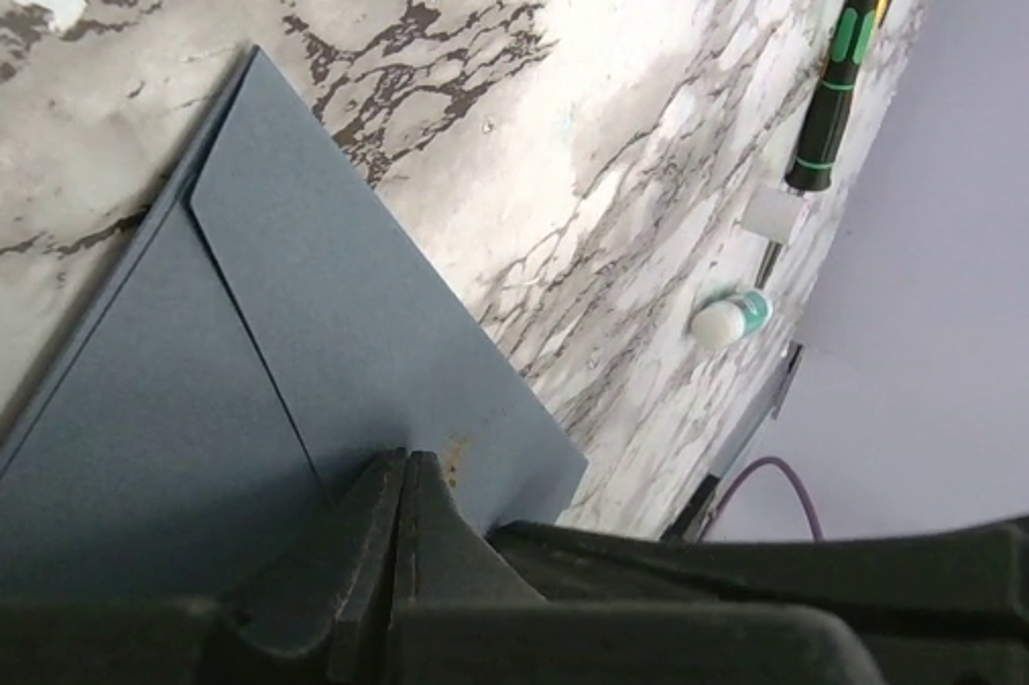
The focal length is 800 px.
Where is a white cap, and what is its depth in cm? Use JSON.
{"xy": [718, 326], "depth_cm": 32.4}
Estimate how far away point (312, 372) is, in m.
0.12
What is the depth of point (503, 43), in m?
0.12
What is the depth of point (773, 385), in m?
0.76
